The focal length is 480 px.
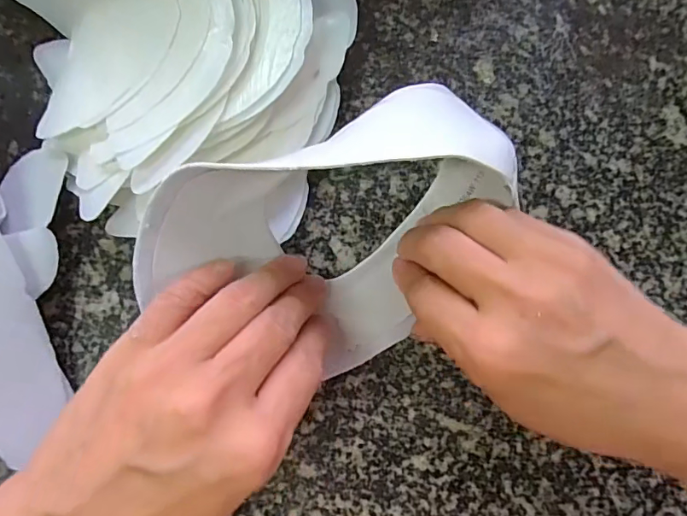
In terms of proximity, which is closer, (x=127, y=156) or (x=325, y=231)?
(x=127, y=156)

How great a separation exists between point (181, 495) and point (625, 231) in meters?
0.229

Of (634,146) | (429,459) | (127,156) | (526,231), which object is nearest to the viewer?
(526,231)

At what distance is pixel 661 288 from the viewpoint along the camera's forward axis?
0.235 metres

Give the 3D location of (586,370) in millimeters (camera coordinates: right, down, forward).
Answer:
(77, 35, 151)

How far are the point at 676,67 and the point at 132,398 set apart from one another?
299 mm

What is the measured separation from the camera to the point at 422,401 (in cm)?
22.3

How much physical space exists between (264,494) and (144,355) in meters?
0.102

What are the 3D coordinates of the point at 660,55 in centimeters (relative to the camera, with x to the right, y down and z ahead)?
(16.8, -10.7, 25.3)

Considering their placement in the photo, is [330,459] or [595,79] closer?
[330,459]

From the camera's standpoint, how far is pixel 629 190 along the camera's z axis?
0.243m

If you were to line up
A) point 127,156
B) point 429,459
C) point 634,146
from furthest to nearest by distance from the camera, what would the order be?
point 634,146, point 429,459, point 127,156

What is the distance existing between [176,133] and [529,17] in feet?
0.632

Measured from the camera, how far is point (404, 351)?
0.744 ft

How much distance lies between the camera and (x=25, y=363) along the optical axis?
0.205 metres

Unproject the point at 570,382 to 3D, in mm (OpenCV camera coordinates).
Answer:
(71, 39, 150)

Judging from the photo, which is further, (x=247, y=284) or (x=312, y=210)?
(x=312, y=210)

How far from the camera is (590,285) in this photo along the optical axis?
156 millimetres

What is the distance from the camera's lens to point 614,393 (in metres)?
0.152

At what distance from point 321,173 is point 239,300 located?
0.092 m

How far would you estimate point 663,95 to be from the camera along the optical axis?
25.1 centimetres

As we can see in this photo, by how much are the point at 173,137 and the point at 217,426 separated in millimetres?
121

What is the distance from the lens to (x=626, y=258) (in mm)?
237
